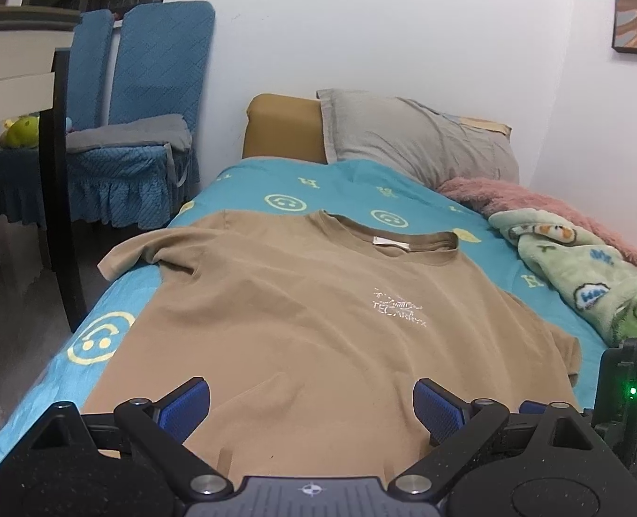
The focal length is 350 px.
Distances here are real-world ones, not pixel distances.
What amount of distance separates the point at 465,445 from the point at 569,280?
0.625m

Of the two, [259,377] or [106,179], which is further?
[106,179]

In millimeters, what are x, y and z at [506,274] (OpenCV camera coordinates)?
(338, 21, 566)

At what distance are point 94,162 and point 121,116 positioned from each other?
402 millimetres

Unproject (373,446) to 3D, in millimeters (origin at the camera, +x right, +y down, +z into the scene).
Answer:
(39, 128, 213)

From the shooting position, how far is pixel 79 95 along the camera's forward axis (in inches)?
37.45

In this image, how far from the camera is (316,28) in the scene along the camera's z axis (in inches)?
38.50

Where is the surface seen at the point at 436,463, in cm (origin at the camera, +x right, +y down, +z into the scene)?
(2.5, 4.3, 6.2)

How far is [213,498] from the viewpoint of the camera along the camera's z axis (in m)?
0.052

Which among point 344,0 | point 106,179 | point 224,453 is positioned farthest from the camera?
point 344,0

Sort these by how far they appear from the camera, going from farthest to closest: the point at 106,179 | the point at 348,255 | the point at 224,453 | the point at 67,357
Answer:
the point at 106,179 > the point at 348,255 > the point at 67,357 > the point at 224,453

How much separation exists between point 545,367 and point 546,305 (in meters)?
0.250

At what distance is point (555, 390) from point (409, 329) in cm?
17.4

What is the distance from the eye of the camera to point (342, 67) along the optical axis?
3.391 ft

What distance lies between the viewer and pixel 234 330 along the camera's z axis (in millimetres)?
286

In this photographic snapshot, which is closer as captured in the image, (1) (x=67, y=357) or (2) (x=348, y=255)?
(1) (x=67, y=357)

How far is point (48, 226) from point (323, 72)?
91.8 centimetres

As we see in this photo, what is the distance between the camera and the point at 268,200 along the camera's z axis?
598 mm

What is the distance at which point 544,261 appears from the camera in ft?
1.907

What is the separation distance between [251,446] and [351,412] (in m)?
0.081

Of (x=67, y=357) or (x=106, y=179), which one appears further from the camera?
(x=106, y=179)

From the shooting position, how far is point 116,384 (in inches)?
8.26

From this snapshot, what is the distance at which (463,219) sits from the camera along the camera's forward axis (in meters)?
0.808
